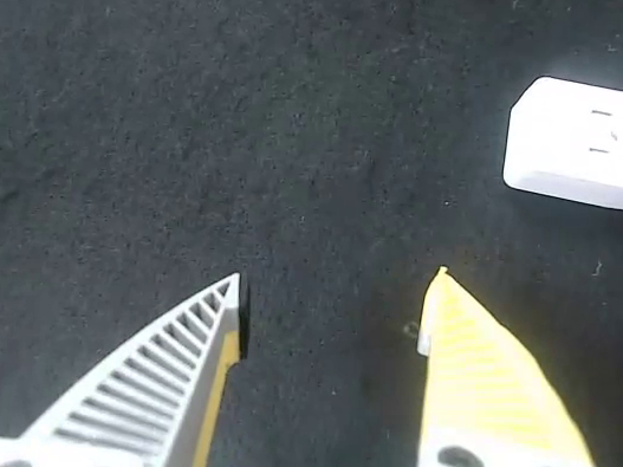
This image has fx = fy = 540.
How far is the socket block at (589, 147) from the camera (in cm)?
15.4
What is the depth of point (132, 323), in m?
0.178
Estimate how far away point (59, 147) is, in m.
0.202
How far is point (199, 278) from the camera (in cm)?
17.9
